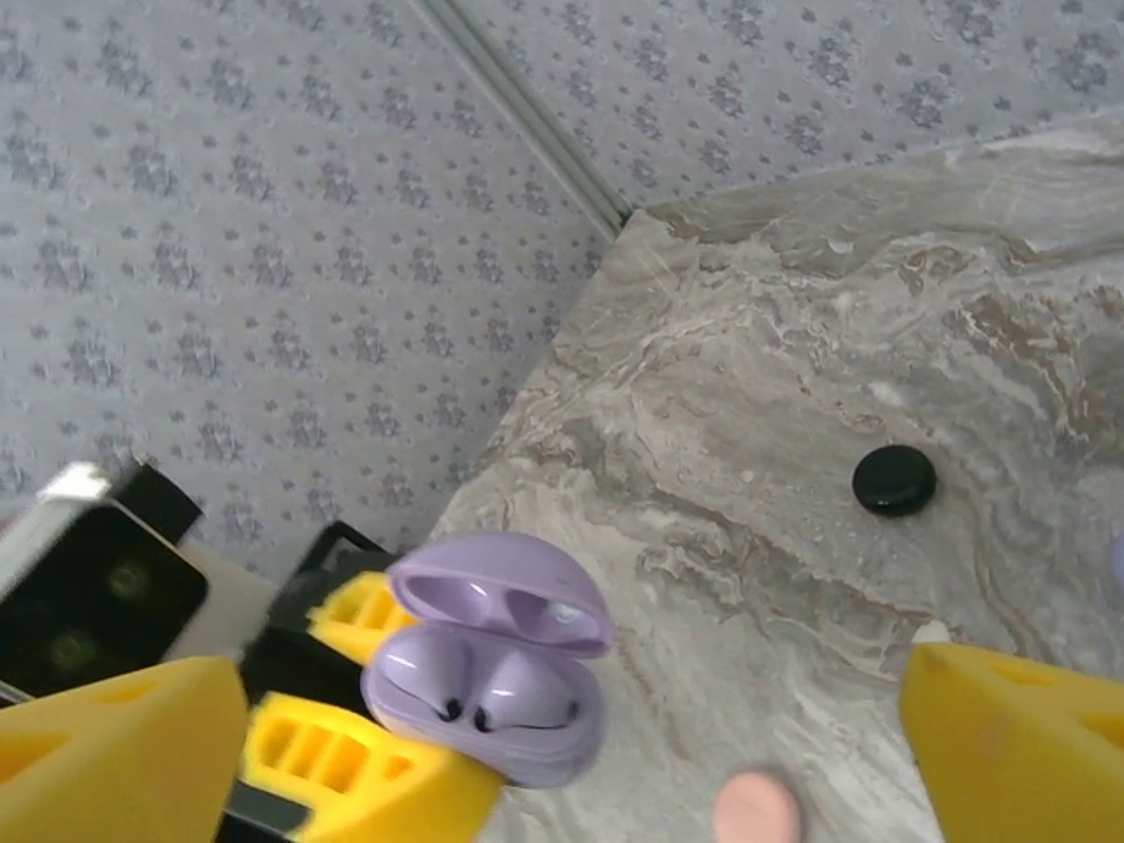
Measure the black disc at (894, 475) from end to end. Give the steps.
Real size ≈ 4.6 cm
Edge pixels: (894, 445), (894, 517)
Apparent size = 517 - 445 = 72 px
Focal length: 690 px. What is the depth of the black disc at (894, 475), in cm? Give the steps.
Depth = focal length * real size / apparent size = 690 * 4.6 / 72 = 44.1 cm
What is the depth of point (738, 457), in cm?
54.0
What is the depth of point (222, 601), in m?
0.19
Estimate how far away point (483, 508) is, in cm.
72.7
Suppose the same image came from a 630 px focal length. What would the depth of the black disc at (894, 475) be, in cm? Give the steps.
Depth = focal length * real size / apparent size = 630 * 4.6 / 72 = 40.2 cm
